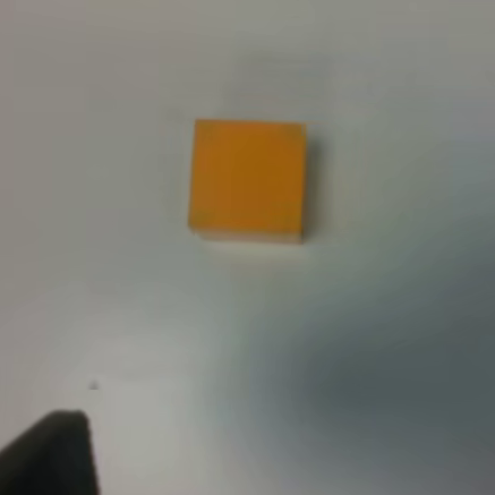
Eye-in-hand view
the orange block @ (x=249, y=178) alignment move from the tool axis ... 0.02 m to the left and 0.01 m up
the orange block @ (x=249, y=178) distance along gripper axis ... 0.15 m
